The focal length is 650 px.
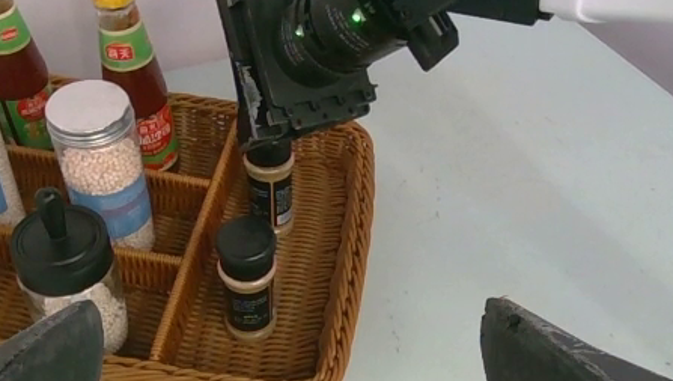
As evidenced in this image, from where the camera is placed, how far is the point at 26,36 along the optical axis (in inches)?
20.45

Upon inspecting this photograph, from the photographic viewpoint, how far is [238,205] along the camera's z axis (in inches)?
23.23

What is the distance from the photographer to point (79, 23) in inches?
25.88

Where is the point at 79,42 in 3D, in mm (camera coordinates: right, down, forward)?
(-269, -153, 670)

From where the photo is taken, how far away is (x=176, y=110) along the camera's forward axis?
0.606 metres

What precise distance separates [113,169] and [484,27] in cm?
56.7

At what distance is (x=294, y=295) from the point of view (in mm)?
524

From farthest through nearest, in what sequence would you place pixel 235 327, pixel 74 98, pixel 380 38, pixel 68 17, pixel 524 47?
pixel 524 47 > pixel 68 17 > pixel 235 327 > pixel 74 98 > pixel 380 38

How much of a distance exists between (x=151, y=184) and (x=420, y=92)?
0.344 meters

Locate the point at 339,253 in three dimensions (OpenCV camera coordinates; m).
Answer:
(0.001, 0.052, 0.526)

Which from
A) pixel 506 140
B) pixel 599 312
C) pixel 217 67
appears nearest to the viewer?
pixel 599 312

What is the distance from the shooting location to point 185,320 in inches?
19.09

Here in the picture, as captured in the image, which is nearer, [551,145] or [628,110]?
[551,145]

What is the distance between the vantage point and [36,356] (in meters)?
0.107

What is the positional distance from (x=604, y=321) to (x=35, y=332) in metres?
0.521

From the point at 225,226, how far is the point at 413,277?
198mm

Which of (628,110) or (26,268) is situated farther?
(628,110)

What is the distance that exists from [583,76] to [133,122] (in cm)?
56.6

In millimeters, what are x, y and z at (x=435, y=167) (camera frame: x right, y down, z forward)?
(98, -22, 662)

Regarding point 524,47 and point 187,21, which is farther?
point 524,47

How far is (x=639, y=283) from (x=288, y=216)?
12.42 inches

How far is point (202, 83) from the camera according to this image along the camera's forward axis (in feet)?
2.375

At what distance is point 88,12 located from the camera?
0.654m
